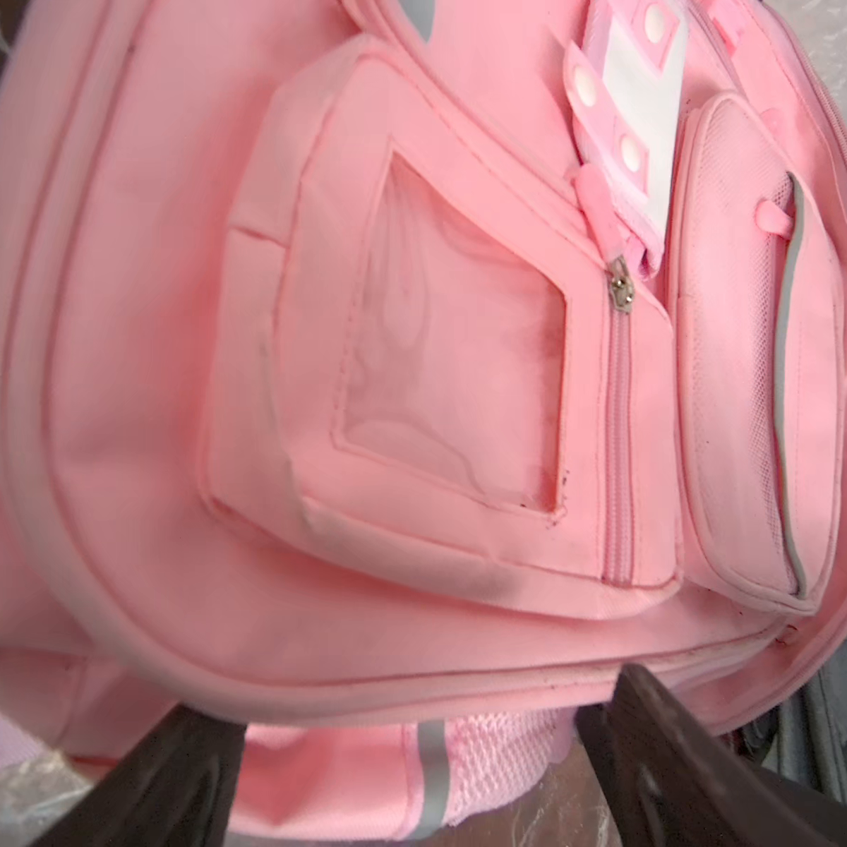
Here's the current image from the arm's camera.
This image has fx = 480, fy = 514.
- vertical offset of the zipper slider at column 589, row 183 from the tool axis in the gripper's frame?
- up: 3.3 inches
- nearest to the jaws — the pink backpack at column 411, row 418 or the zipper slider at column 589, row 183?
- the pink backpack
